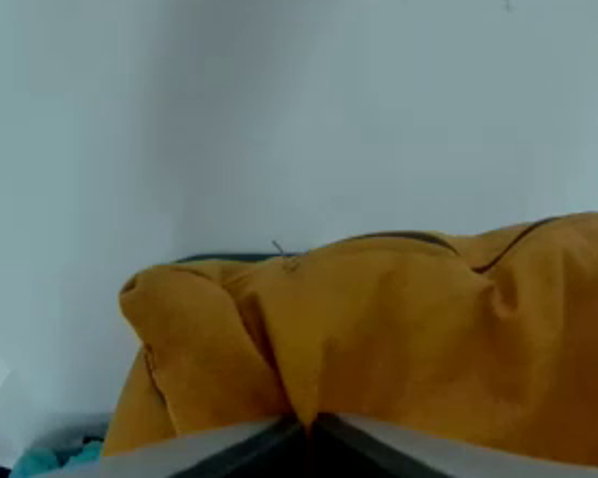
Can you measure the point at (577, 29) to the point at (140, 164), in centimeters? 48.1 cm
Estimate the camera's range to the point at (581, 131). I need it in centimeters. 30.9 cm
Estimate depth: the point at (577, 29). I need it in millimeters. 250 mm
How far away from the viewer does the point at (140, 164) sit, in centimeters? 31.9 cm
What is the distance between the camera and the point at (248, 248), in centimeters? 37.7 cm
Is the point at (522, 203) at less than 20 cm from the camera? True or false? false
